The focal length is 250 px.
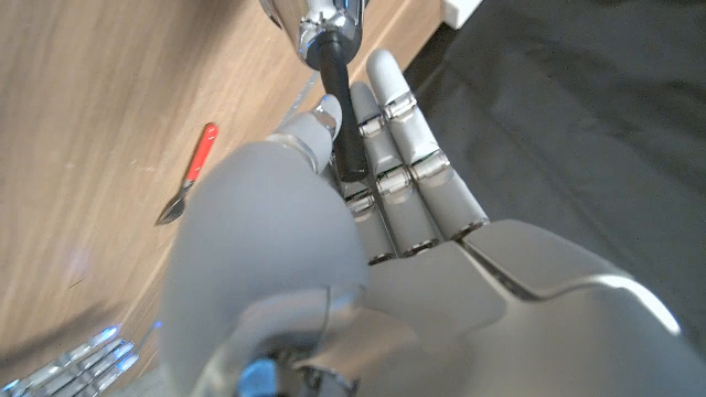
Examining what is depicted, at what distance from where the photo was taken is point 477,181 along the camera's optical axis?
0.56 metres

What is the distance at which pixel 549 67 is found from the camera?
48.9 centimetres

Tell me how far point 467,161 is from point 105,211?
0.64 metres

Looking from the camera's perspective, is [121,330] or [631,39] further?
[121,330]

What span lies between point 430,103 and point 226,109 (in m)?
0.45

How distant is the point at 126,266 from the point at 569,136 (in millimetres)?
850

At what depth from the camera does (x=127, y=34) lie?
218 millimetres

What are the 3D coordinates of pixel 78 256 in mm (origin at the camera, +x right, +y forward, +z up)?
(-374, 341, -66)

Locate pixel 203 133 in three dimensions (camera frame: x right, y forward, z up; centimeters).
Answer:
(-19.7, 33.5, 8.9)

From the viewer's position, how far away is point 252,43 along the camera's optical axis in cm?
30.0

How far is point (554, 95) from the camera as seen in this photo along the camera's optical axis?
490 mm

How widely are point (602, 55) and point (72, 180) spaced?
0.83m

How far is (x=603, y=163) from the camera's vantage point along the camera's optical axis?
46.9cm

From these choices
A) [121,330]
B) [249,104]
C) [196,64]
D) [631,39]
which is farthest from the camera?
[121,330]

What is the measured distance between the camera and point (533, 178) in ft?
1.69

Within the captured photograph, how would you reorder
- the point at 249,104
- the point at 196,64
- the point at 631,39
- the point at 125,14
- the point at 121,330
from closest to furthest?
the point at 125,14
the point at 196,64
the point at 249,104
the point at 631,39
the point at 121,330

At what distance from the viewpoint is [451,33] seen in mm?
563

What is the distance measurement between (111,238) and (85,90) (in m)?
0.22

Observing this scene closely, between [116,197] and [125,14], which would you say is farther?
[116,197]

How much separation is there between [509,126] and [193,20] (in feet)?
1.87

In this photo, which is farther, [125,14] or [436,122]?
[436,122]

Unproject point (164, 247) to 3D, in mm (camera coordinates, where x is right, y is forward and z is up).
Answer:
(-339, 455, -73)

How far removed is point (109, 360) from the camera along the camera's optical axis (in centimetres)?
40.9
